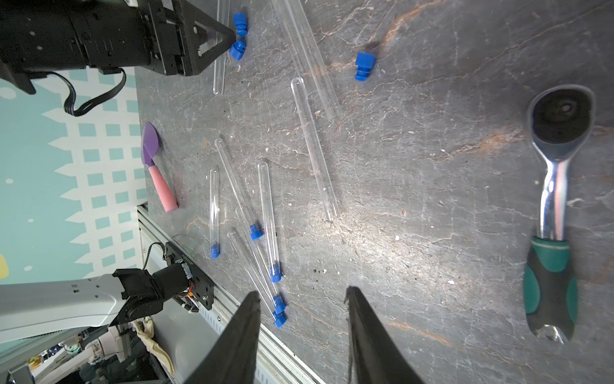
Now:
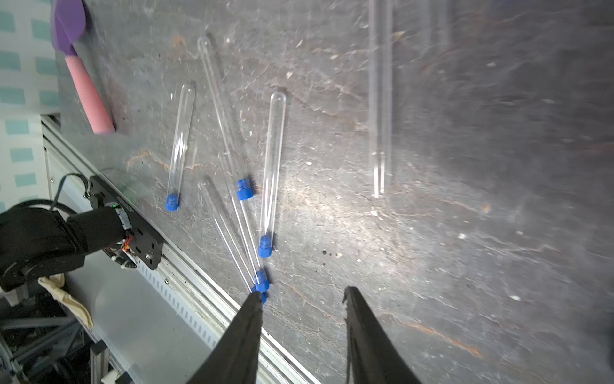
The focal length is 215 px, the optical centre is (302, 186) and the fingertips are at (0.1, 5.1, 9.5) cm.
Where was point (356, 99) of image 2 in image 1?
[306, 156]
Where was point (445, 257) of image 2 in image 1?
[392, 258]
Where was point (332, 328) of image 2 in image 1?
[336, 339]
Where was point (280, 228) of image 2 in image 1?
[283, 257]
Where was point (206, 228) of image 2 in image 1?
[238, 268]
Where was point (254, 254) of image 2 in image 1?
[271, 282]
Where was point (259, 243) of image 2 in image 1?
[271, 272]
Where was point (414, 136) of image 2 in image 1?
[344, 172]
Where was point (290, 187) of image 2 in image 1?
[283, 224]
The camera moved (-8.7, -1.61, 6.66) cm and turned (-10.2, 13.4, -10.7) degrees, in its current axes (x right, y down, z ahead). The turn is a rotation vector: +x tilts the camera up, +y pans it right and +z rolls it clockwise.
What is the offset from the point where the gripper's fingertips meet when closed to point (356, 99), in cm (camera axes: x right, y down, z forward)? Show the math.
Match in image 1: (306, 156)
Lens distortion: small
With the camera's turn undone = (306, 156) rotated by (10.2, -13.4, 10.7) degrees = (264, 111)
Shift in x = 264 - 356 = -92 px
Pixels from centre = 264 - 302 = -38 px
Depth = (focal length * move right - pixels from centre * move ahead) / shift = (215 * (-8.7) - (-38) * 6.66) / (-92) = (-1870.5 - (-253.08)) / (-92) = -1617.42 / (-92) = 17.6 cm
Right of the camera: about 4.5 cm
Down from the camera: about -6.6 cm
Offset = (right, down, depth) - fingertips = (4.5, -6.6, 17.6) - (0.1, 5.1, 9.5) = (4.4, -11.7, 8.1) cm
Between the fingers? no
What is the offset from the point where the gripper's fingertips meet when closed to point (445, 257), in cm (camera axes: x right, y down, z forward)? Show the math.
Match in image 1: (392, 258)
Lens distortion: small
With the camera's turn undone = (392, 258) rotated by (10.2, -13.4, 10.7) degrees = (325, 224)
Shift in x = 325 - 445 = -120 px
Pixels from centre = 325 - 302 = 23 px
Depth = (focal length * move right - pixels from centre * move ahead) / shift = (215 * (-8.7) - 23 * 6.66) / (-120) = (-1870.5 - 153.18) / (-120) = -2023.68 / (-120) = 16.9 cm
Right of the camera: about 11.3 cm
Down from the camera: about 5.2 cm
Offset = (right, down, depth) - fingertips = (11.3, 5.2, 16.9) - (0.1, 5.1, 9.5) = (11.2, 0.1, 7.4) cm
Between the fingers? no
